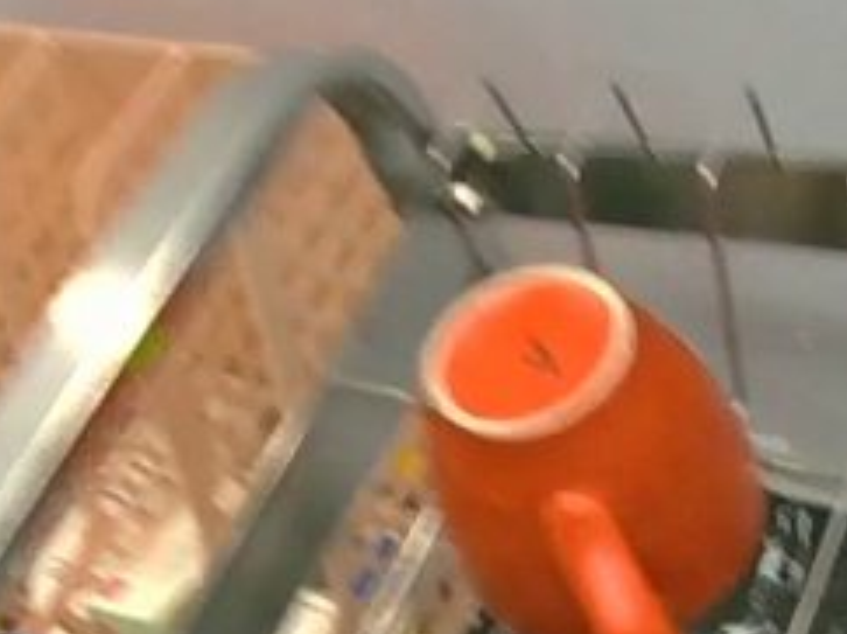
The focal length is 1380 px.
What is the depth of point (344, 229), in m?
0.546
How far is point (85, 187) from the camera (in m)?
0.531
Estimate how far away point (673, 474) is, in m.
0.244
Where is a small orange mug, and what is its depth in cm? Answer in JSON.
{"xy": [600, 492], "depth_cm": 23.8}
